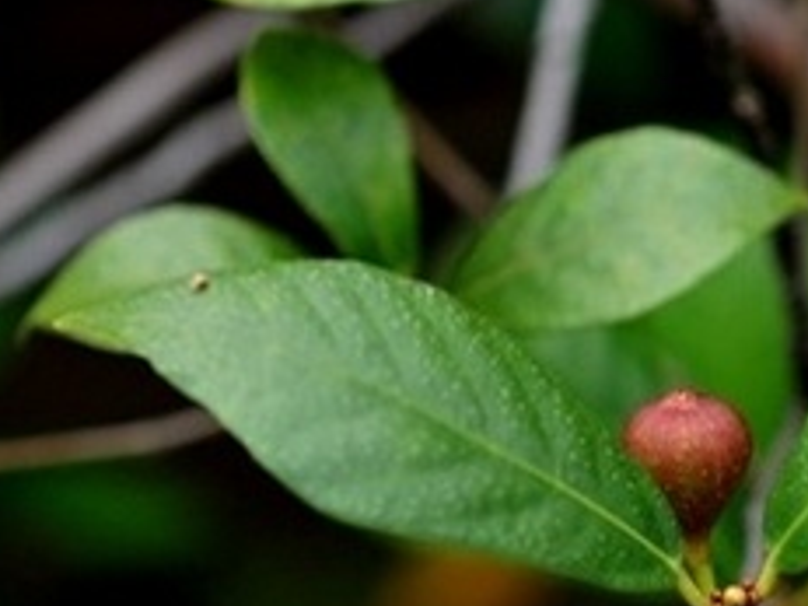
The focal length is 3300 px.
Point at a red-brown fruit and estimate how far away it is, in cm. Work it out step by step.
Location: (690, 453)
Opposite edges: (669, 394), (711, 530)
Span in the image = √((711 − 669)² + (530 − 394)²) = 142 px
Real span ≈ 1.3 cm
Distance = focal length × real span ÷ span in the image = 3300 × 1.3 ÷ 142 = 30.2 cm
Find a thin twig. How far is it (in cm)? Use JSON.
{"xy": [12, 453], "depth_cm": 40.8}
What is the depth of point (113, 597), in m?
0.601
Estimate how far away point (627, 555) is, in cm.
29.6
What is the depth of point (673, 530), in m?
0.300
